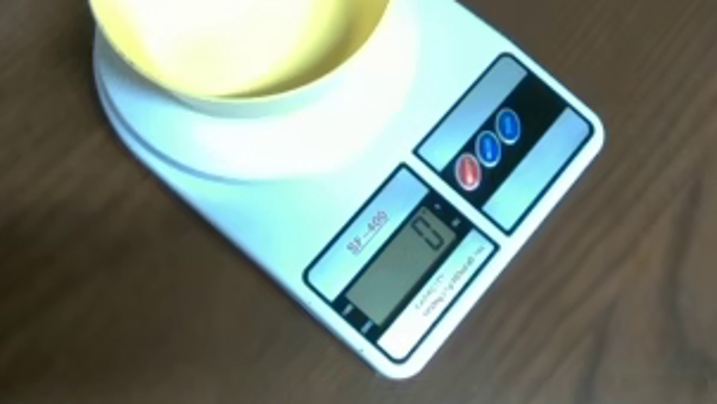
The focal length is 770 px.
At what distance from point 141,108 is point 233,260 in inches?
3.00

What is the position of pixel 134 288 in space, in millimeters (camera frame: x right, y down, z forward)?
(-98, 38, 332)

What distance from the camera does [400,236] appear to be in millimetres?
325

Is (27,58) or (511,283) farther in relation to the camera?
(27,58)

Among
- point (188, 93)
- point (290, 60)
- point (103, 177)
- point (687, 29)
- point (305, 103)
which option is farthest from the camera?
point (687, 29)

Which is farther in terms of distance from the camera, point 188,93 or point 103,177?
point 103,177

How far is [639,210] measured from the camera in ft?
1.165

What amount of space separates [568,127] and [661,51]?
0.076 metres

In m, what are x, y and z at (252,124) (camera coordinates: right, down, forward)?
(-0.043, -0.032, 0.314)

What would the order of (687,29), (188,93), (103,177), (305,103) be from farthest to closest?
1. (687,29)
2. (103,177)
3. (305,103)
4. (188,93)

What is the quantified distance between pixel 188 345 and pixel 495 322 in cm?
13.1

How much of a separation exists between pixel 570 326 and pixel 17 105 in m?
0.271

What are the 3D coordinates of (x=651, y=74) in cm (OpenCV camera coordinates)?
(14.2, -6.2, 37.8)

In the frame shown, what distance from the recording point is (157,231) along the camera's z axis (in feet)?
1.116

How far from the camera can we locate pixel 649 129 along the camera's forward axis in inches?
14.52

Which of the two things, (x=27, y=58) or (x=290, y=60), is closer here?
(x=290, y=60)

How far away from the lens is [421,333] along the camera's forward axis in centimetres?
31.6

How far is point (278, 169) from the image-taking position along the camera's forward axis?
12.56 inches

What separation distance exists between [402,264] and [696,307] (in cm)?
13.3

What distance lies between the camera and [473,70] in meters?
0.349

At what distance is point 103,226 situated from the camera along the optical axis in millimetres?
340

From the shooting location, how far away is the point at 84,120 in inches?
14.01

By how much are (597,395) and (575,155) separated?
4.08 inches
